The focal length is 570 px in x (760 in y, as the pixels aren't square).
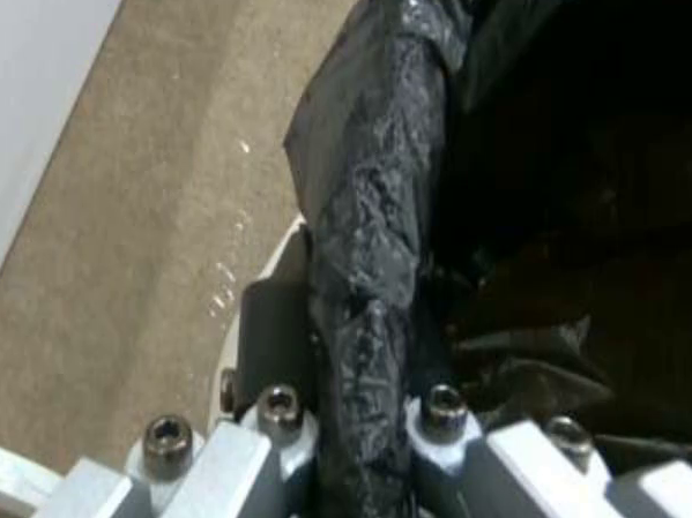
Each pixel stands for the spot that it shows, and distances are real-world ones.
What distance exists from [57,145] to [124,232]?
11.2 centimetres

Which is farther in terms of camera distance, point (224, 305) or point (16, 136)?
point (224, 305)

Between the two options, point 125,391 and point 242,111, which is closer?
point 125,391

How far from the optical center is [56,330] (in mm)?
499

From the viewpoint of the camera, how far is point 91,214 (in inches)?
22.03

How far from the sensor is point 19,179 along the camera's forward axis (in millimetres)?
500

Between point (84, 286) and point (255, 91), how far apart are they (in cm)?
28.1

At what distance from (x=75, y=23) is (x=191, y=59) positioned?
0.155m

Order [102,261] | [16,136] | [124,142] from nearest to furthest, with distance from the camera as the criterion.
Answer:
[16,136], [102,261], [124,142]

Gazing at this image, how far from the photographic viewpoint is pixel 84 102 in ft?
2.009

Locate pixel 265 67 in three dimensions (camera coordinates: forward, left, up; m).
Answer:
(0.713, 0.104, 0.183)

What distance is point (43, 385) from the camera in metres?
0.477

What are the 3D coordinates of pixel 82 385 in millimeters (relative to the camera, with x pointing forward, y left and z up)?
(488, 240, -87)

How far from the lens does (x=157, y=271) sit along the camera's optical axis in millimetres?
555

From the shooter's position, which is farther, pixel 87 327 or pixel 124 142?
pixel 124 142

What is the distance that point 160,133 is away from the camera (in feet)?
2.055

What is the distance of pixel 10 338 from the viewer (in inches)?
19.06

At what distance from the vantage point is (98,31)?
62.8 cm

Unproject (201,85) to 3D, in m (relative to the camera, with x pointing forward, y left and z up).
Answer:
(0.671, 0.176, 0.158)

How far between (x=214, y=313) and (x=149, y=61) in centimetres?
27.0

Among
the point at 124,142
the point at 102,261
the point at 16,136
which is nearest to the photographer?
the point at 16,136

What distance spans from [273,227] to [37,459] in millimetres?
290

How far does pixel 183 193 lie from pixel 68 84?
0.489 feet
